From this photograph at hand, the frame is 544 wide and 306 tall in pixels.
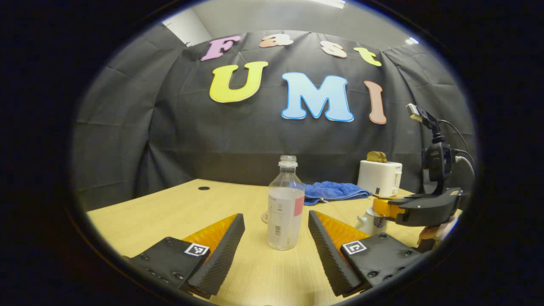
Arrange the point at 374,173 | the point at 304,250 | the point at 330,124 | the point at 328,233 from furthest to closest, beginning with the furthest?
the point at 330,124 > the point at 374,173 > the point at 304,250 > the point at 328,233

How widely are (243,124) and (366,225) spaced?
26.29 inches

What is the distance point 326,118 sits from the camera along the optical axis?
1.978 ft

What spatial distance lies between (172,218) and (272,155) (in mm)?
526

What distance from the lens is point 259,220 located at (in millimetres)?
343

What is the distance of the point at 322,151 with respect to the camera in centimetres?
62.3

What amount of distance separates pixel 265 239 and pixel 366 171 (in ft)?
1.92

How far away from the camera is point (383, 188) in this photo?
1.376 ft

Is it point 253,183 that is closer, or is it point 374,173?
point 374,173

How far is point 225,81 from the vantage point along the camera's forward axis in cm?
64.2

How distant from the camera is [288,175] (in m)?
0.21

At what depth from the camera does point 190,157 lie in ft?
2.32

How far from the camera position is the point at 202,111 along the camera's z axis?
671 mm

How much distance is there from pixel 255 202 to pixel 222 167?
32.3cm

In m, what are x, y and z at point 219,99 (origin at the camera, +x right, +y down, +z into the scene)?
(-0.293, -0.348, 0.649)

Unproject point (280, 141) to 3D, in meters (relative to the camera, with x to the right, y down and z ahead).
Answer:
(0.043, -0.074, 0.639)

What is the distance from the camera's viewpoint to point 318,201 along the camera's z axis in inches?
18.59

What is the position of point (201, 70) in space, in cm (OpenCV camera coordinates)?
(-48.7, -66.7, 66.0)

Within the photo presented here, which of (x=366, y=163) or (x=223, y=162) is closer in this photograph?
(x=366, y=163)

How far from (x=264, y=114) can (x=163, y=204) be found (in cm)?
63.4

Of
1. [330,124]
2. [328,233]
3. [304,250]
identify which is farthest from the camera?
[330,124]

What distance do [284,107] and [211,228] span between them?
0.64 metres

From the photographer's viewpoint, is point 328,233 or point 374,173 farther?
point 374,173
